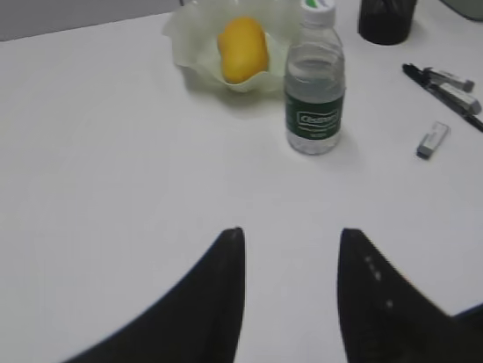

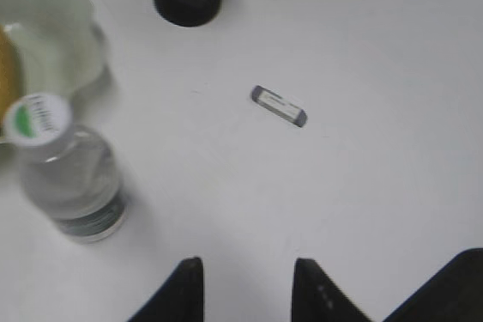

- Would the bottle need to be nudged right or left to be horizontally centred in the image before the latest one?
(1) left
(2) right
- (1) left
